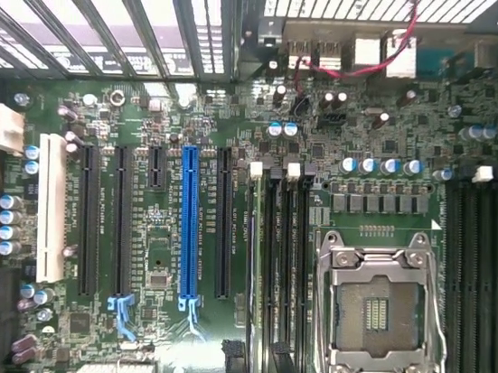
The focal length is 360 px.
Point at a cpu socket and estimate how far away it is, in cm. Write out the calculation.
Position in the image: (376, 312)
Edge pixels: (313, 312), (439, 315)
Span in pixels = sqrt((439 - 313)^2 + (315 - 312)^2) = 126 px
Physical span: about 7.9 cm
Depth = focal length * physical span / span in pixels = 360 * 7.9 / 126 = 22.6 cm
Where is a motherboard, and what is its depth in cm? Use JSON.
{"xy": [327, 219], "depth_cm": 22.2}
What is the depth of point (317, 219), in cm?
22.2
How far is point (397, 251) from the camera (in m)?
0.220
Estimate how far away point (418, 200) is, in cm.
21.8
